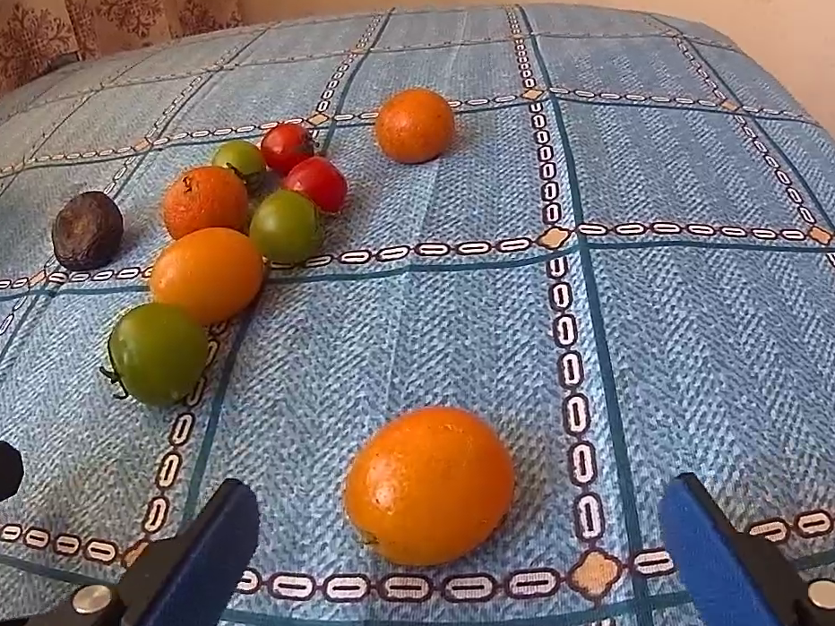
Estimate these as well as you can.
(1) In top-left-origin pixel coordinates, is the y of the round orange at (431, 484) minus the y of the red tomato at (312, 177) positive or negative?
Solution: Positive.
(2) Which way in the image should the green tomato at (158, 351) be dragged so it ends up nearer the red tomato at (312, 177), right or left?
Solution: Right.
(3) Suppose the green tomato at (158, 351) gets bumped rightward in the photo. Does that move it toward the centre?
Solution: Yes.
